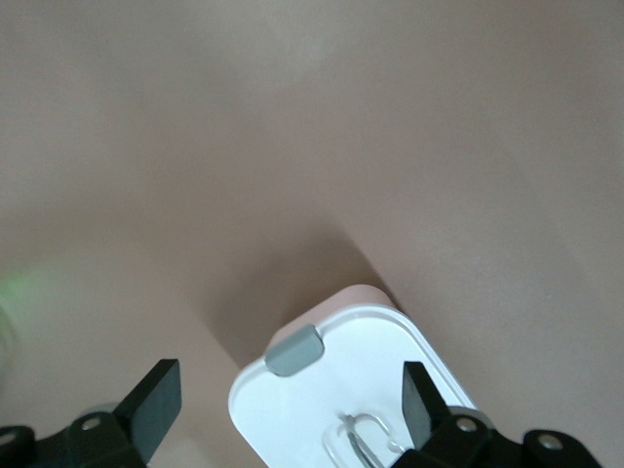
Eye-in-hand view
Could you work out how far sideways the hand needs to shift to line up with the lid at <330, 411>?
Roughly 1.0 inches right.
How far in the gripper's pointing direction does the lid at <330, 411> lie beyond the fingertips?
Close to 9.1 inches.
Given the wrist camera frame, should the end effector be moved up or down to point directly at the lid at <330, 411>?
Direction: down.
